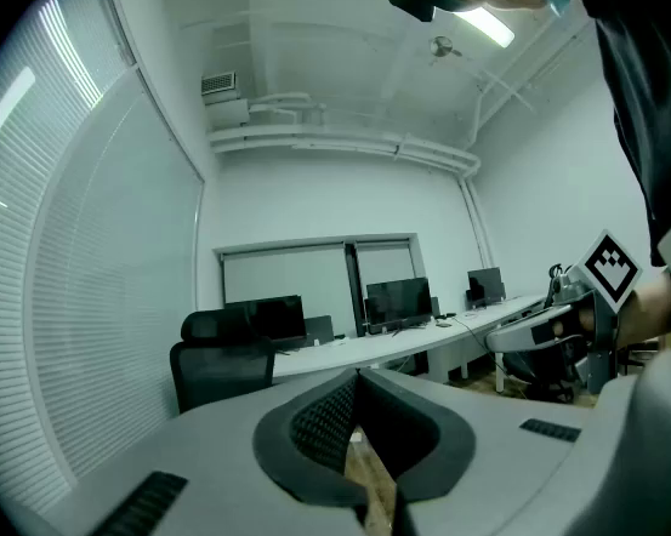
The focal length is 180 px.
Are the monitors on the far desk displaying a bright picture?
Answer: No, their screens are dark.
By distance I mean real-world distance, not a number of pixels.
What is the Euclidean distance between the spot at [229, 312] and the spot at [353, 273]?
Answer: ~4.9 ft
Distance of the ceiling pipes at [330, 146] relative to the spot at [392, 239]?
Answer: ~4.6 ft
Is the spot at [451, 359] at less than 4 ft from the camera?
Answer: No
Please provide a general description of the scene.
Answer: The photo shows a white-walled office seen through a wide-angle lens, with several dark monitors on a long pale desk along the far side. A black office chair stands to the left near a wall covered with blinds, and pipes run along the upper part of the room. On the right, a person's arm is beside a device bearing a black-and-white square marker.
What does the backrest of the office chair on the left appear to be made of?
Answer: The backrest appears to be made of dark mesh fabric.
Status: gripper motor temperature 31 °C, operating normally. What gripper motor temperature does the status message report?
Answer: 31 °C
